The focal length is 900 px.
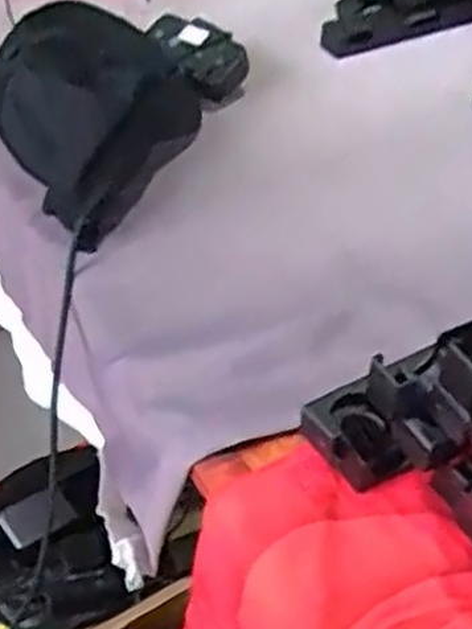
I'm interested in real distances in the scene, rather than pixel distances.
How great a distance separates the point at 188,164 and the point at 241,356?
23.7cm

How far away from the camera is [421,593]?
1.513 ft

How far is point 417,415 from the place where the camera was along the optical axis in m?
0.47

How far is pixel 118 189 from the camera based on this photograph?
678mm

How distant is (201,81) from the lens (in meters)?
0.79

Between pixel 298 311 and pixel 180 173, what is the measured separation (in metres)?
0.19

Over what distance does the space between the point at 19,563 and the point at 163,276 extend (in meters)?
0.43

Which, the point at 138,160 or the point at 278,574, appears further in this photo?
the point at 138,160

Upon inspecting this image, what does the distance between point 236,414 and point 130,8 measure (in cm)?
55.1

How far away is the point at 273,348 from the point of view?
23.10 inches

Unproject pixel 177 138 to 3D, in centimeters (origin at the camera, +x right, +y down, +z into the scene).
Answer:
(-4.9, -14.3, 76.2)

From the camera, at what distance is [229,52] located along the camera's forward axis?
0.80m

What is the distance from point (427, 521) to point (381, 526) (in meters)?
0.03

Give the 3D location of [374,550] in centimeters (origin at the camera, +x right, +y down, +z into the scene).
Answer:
(7.5, 12.8, 47.8)

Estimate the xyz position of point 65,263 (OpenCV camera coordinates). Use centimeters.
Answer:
(-12.3, -3.6, 64.7)

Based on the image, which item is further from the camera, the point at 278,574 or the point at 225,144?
the point at 225,144

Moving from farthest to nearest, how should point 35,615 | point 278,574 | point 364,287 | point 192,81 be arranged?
point 35,615 → point 192,81 → point 364,287 → point 278,574

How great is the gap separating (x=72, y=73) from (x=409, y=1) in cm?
39.1

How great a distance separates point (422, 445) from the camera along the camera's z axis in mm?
478

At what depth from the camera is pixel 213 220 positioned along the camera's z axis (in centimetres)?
72.3

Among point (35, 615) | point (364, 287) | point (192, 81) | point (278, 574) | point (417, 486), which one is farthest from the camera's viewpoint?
point (35, 615)

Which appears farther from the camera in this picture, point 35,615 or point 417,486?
point 35,615

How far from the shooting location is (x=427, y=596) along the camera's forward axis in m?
0.46
